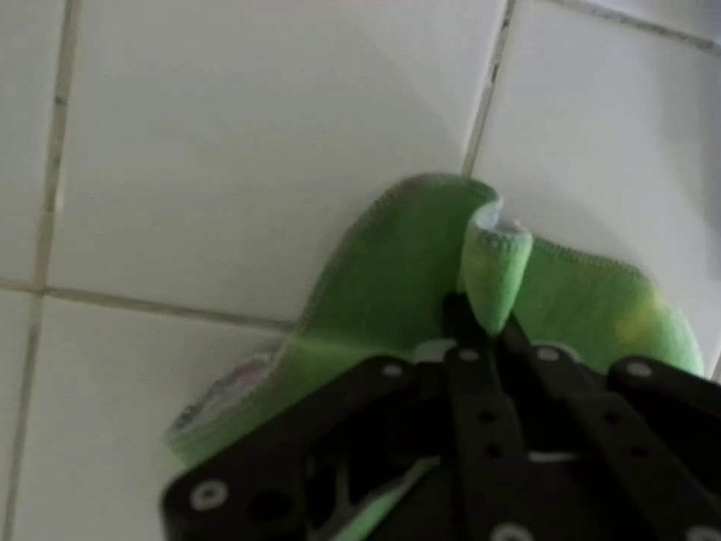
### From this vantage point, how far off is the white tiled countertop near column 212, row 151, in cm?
The distance from the camera to the white tiled countertop near column 212, row 151 is 15.4 centimeters.

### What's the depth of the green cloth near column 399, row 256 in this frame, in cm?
The green cloth near column 399, row 256 has a depth from the camera of 16.2 centimeters.

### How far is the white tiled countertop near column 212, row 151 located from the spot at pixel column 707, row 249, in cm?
Going straight from the white tiled countertop near column 212, row 151 to the spot at pixel column 707, row 249 covers 16.3 centimeters.

